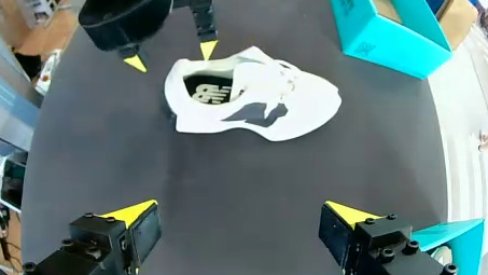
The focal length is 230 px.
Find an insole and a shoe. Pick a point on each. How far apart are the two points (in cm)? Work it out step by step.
Insole: at (206, 88), depth ≈ 34.9 cm
Shoe: at (246, 90), depth ≈ 29.2 cm
Difference in the image plane ≈ 6.2 cm
Depth difference = 34.9 - 29.2 = 5.7 cm
Distance = sqrt(difference in the image plane^2 + depth difference^2) = sqrt(6.2^2 + 5.7^2) = 8.4 cm
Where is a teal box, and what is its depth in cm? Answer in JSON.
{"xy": [414, 46], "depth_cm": 39.3}
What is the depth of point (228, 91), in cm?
35.6
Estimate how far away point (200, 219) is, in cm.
32.0
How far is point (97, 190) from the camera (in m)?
0.309
